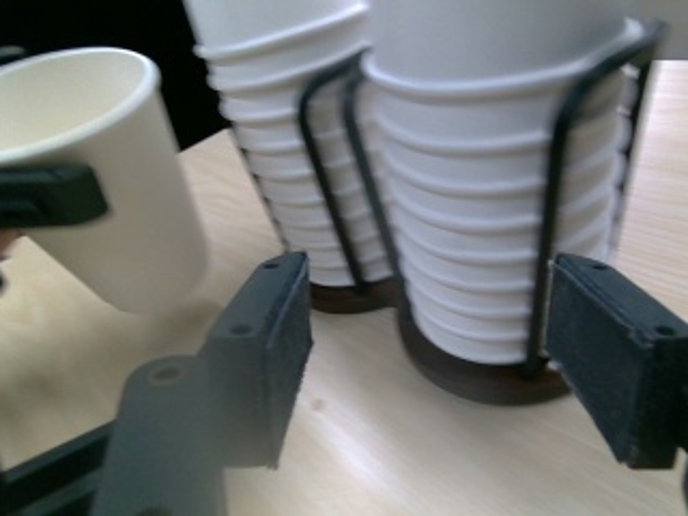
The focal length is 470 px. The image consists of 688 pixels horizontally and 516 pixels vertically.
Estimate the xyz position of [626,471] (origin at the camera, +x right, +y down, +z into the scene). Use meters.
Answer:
(0.101, 0.076, 0.157)

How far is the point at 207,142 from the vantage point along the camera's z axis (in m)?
0.56

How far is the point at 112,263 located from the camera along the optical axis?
0.22m

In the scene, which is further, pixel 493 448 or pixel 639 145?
pixel 639 145

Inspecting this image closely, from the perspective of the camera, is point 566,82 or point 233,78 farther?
point 233,78

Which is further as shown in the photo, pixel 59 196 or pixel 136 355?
pixel 136 355

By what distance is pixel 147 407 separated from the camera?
6.6 cm

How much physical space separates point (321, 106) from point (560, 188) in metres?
0.11

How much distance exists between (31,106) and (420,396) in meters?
0.22

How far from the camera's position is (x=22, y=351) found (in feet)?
1.06

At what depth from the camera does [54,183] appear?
6.75 inches

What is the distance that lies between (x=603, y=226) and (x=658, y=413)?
10.3 cm

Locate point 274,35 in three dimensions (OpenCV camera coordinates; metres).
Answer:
(-0.027, -0.086, 0.183)

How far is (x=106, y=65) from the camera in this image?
0.23m

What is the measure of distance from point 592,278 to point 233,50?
0.529 ft

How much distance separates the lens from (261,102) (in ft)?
0.67

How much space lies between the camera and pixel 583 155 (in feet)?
0.44

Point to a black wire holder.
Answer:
(551, 194)
